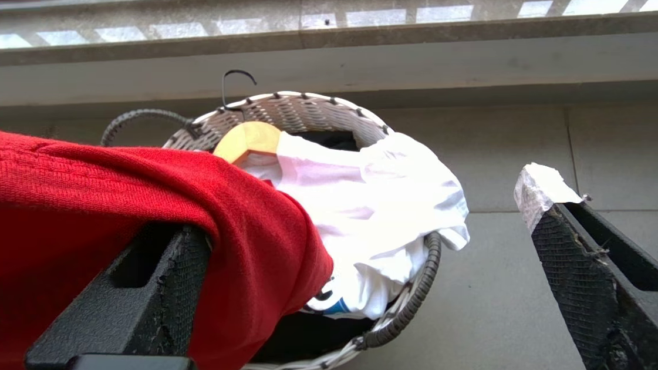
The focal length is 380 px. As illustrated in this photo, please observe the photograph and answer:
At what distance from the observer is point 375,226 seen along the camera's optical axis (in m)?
0.403

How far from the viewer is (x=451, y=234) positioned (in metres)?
0.393

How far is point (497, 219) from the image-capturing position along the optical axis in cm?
75.2

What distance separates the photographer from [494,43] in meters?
0.625

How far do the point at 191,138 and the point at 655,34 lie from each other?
728mm

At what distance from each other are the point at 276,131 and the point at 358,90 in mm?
346

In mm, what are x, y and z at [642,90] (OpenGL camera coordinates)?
(637, 192, -744)

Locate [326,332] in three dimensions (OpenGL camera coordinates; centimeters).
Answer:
(-0.3, -16.2, -41.9)

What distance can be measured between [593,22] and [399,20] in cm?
29.1

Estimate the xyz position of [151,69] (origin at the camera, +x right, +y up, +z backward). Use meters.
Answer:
(-0.336, 0.221, -0.734)

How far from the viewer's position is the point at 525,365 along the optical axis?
66.8 cm

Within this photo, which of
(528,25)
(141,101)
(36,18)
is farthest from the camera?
(141,101)

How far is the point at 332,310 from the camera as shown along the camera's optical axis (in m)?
0.398

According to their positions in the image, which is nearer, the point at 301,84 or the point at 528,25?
the point at 528,25

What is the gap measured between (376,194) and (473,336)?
0.439m

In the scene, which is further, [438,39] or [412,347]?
[412,347]

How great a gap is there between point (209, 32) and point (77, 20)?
0.839 ft

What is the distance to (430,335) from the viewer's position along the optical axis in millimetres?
708

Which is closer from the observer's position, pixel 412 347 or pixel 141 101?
pixel 412 347

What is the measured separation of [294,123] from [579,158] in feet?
1.989

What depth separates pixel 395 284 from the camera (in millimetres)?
400

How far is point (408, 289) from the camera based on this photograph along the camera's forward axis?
0.399 metres

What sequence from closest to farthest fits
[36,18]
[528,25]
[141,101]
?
1. [528,25]
2. [36,18]
3. [141,101]
